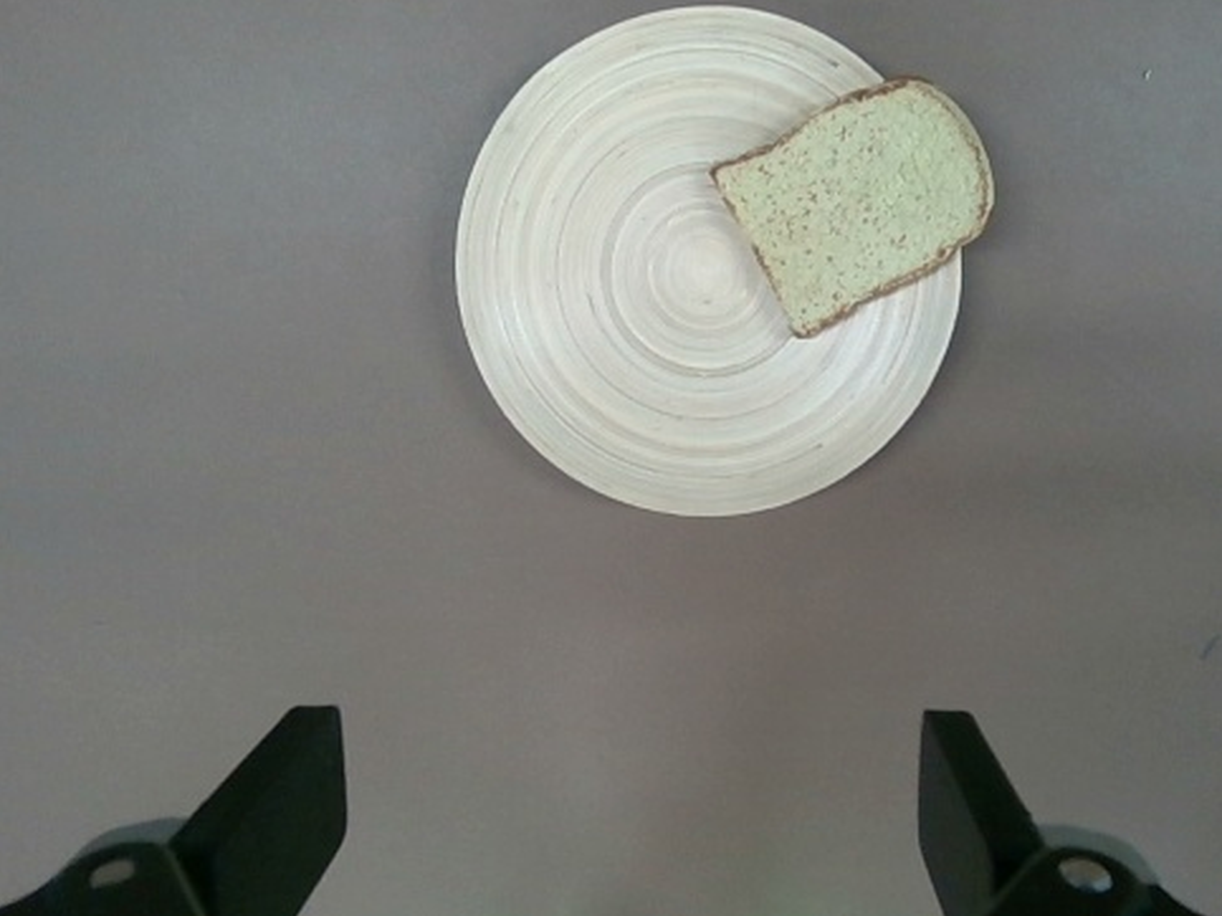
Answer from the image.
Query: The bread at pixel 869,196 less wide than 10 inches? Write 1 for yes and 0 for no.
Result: 1
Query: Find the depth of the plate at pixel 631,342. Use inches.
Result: 24.6 inches
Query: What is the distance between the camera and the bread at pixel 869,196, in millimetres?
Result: 566 millimetres
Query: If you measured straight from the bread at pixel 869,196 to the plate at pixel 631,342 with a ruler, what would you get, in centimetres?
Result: 17.3 centimetres
